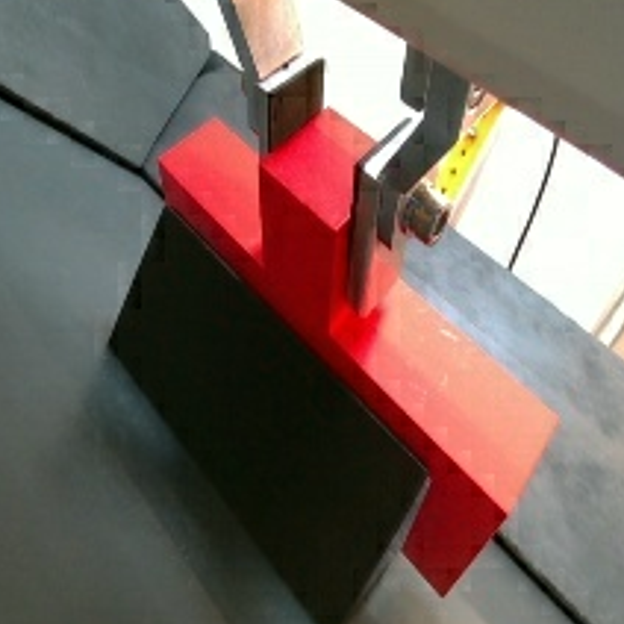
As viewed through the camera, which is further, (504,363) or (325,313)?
(504,363)

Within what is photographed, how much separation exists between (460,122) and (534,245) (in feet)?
1.887

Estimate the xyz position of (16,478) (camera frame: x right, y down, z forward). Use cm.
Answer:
(-7.0, 2.9, 10.5)

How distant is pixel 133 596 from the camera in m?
0.102

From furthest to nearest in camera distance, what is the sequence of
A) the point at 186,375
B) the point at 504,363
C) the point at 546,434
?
the point at 504,363
the point at 186,375
the point at 546,434

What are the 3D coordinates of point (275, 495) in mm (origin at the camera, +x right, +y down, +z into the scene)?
(-12, 44, 145)

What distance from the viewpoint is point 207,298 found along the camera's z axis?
6.42 inches

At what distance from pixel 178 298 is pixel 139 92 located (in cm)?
40.6

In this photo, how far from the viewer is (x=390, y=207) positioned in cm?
11.2

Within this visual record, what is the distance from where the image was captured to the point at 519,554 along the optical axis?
1.054 ft

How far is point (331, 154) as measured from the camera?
5.43 inches

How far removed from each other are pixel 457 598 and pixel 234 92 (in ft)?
1.722

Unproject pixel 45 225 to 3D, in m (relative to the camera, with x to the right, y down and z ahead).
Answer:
(-0.137, -0.034, 0.233)

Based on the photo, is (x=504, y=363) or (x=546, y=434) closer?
(x=546, y=434)

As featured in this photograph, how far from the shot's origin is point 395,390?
0.135 metres

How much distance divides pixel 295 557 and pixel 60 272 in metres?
0.143

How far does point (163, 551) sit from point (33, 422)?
0.045 metres

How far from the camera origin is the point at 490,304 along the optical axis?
17.36 inches

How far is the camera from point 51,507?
105mm

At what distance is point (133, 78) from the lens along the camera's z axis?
1.637 feet

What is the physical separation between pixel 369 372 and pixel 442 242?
0.369 metres

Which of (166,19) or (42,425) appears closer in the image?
(42,425)

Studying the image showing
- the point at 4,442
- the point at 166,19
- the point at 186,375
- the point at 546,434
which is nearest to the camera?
the point at 4,442
